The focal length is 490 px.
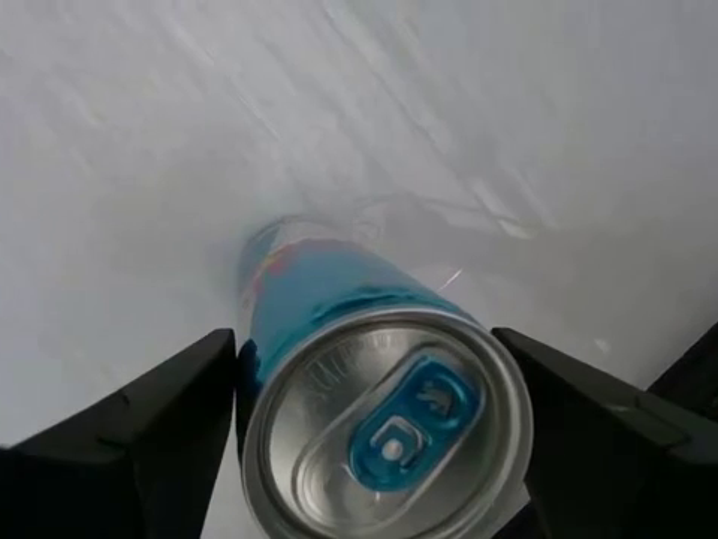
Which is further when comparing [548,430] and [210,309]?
[210,309]

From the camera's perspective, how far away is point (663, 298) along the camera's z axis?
274 mm

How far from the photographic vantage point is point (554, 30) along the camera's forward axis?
22.0cm

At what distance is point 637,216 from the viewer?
0.843 ft

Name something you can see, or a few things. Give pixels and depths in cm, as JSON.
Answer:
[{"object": "upright blue can", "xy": [377, 404], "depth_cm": 8.5}]

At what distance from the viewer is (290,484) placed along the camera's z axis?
8.4 centimetres

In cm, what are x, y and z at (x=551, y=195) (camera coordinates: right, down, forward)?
(9.2, -3.6, 24.0)

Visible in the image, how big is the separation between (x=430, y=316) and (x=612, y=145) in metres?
0.20

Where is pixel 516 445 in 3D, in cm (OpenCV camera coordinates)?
(2.9, 3.2, 9.1)

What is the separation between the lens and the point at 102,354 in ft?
0.65

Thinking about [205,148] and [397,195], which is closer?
[205,148]

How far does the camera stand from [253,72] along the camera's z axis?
0.621 feet

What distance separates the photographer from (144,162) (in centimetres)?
18.6

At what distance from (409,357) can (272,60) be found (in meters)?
0.15

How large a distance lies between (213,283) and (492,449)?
0.14m

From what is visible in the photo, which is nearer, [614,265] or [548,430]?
[548,430]

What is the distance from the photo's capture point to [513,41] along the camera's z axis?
21.6 centimetres

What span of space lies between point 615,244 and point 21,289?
10.92 inches
